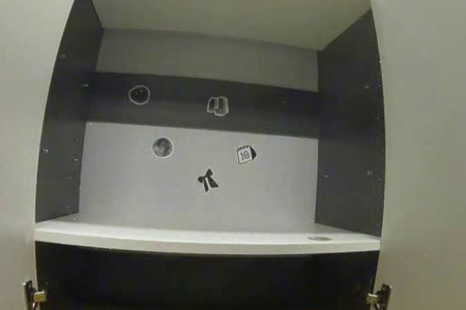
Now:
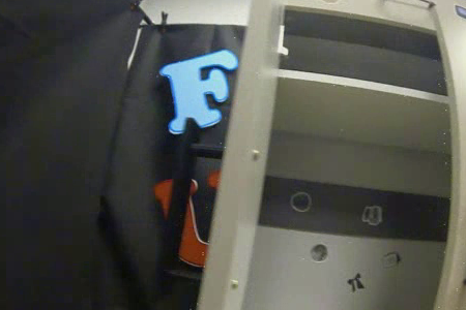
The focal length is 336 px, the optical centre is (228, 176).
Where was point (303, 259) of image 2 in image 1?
[146, 155]
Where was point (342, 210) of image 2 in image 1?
[182, 101]
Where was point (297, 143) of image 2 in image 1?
[133, 37]
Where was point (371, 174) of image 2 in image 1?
[214, 65]
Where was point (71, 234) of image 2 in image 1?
out of view
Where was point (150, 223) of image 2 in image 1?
hidden
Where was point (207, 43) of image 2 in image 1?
out of view
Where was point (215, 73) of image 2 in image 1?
out of view
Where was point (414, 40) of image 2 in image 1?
out of view
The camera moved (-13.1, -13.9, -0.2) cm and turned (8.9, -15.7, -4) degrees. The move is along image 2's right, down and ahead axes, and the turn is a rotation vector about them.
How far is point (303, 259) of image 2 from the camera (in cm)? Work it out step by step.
Same point in image 1: (146, 155)
Lens distortion: too large to triangulate
Depth by eye ≈ 63.5 cm
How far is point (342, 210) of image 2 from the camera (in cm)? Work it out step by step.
Same point in image 1: (182, 101)
Lens distortion: too large to triangulate
Depth by eye ≈ 64.0 cm
